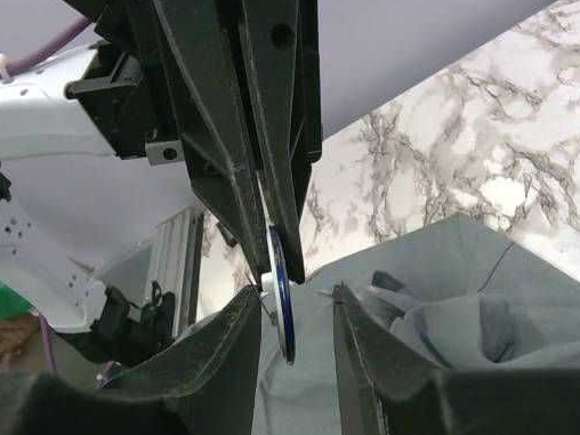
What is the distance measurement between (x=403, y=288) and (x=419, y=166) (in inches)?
7.15

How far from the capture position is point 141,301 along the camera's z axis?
30.86 inches

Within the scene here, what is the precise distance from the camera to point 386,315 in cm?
35.6

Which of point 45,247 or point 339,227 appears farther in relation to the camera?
point 339,227

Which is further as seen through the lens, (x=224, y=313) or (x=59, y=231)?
(x=59, y=231)

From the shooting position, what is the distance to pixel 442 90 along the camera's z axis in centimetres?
63.2

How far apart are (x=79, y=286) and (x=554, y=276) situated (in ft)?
1.674

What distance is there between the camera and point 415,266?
486 mm

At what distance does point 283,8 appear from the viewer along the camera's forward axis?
0.152m

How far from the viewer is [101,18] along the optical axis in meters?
0.244

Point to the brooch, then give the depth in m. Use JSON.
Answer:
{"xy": [280, 290], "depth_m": 0.134}

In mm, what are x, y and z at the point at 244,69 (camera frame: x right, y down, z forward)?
(-15, -50, 155)

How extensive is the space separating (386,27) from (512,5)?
18.4 centimetres

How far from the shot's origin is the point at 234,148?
0.474ft

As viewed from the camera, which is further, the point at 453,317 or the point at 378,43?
the point at 378,43

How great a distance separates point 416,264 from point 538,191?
147mm

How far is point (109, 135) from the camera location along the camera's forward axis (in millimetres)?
299

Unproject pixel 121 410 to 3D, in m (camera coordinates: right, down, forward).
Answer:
(-0.017, 0.019, 0.044)
